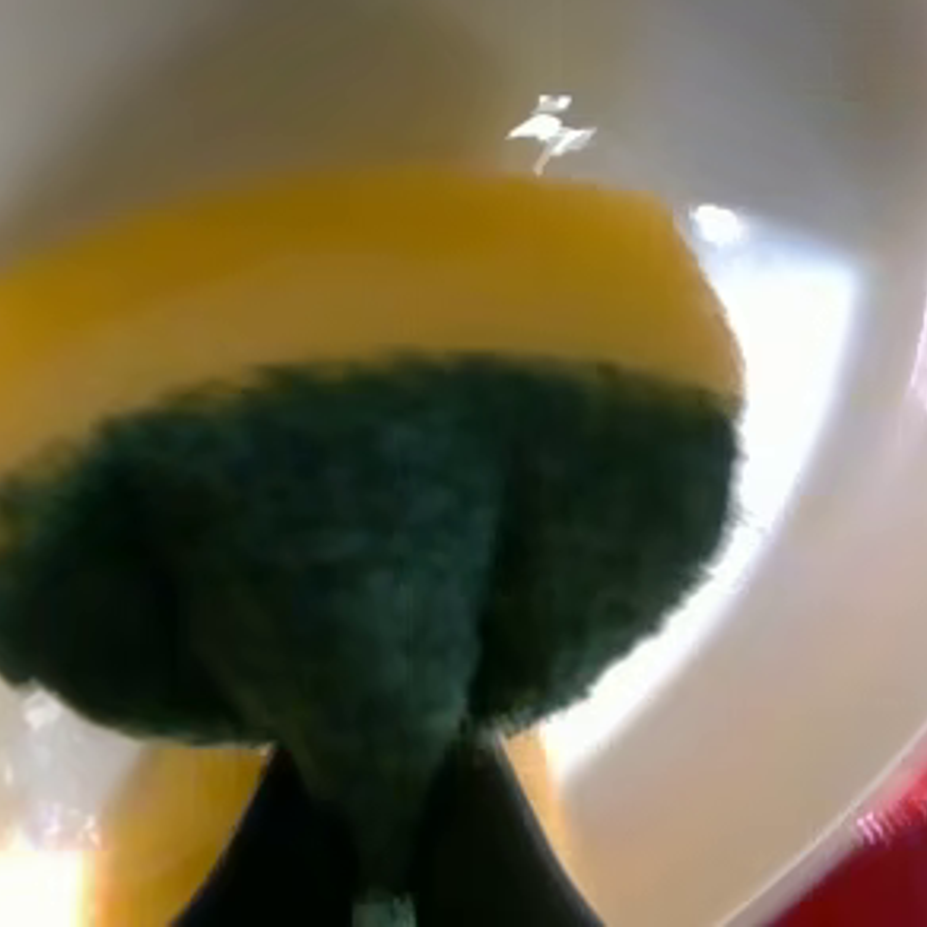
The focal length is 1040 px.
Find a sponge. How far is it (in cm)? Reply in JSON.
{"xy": [325, 420], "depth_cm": 6.6}
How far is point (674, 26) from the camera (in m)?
0.087
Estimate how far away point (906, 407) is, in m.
0.119
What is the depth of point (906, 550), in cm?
12.7
